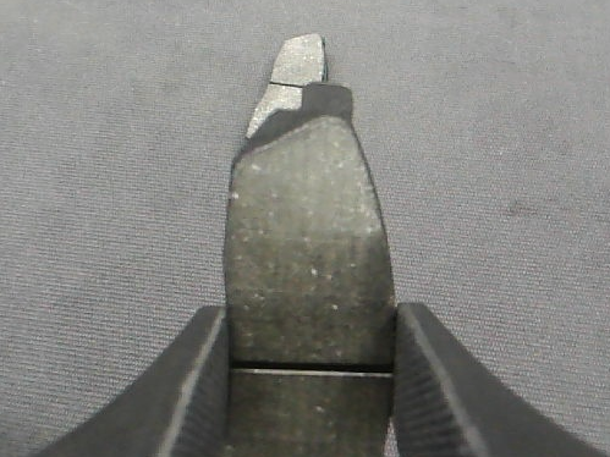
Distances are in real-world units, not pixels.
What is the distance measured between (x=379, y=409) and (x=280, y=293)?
1.22 inches

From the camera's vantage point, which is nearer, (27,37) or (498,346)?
(498,346)

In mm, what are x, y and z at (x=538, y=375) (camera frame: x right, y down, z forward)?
(108, 68, 284)

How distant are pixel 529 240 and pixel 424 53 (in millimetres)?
147

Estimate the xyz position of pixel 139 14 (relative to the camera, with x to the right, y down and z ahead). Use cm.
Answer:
(-11.7, -15.3, 42.8)

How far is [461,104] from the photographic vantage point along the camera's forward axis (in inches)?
14.46

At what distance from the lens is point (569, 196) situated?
330mm

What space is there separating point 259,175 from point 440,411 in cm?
5.4

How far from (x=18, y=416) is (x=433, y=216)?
22.7cm

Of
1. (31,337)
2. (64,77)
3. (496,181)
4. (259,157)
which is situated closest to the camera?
(259,157)

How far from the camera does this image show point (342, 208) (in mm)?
120

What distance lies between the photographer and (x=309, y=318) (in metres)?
0.121

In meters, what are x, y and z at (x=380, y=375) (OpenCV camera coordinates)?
(0.015, 0.029, 0.123)

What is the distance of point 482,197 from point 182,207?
0.546 feet

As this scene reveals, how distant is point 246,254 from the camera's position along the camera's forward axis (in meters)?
0.120

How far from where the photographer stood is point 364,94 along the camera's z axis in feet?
1.233

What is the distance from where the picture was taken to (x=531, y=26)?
39.8 cm

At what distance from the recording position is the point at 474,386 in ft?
0.292

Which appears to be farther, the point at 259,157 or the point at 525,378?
the point at 525,378

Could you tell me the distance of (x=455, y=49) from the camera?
0.391m

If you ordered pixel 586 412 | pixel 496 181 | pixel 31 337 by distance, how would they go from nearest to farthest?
pixel 586 412, pixel 31 337, pixel 496 181

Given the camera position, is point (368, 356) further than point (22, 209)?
No

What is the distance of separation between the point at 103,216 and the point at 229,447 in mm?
245
